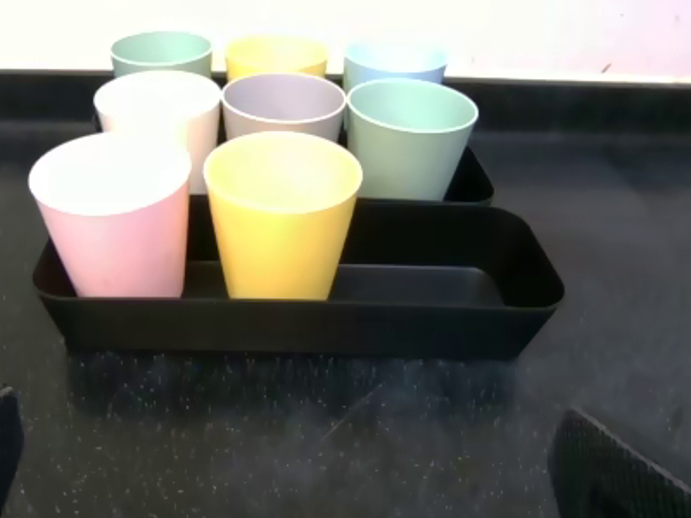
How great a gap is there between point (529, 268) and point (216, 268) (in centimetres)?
17.3

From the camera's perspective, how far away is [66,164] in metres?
0.253

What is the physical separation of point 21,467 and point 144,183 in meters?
0.143

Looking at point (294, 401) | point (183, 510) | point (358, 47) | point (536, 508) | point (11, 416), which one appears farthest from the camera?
point (358, 47)

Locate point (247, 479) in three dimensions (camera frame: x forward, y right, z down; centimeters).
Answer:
(23.0, -4.1, 9.2)

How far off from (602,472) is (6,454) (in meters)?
0.095

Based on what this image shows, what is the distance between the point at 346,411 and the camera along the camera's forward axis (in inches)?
10.39

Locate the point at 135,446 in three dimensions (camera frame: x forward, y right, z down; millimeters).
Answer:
(234, -92, 82)

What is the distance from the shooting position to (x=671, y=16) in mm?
490

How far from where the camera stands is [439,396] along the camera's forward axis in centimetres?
27.9

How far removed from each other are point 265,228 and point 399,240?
0.371 ft

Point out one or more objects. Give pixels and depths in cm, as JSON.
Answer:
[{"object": "black tray", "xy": [408, 316], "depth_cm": 26.5}]

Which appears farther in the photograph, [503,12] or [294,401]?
[503,12]

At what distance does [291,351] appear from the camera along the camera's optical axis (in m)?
0.281

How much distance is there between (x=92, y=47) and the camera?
432mm

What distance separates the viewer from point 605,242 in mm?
399

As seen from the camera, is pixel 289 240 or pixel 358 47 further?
pixel 358 47

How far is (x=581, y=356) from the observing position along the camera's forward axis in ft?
1.020
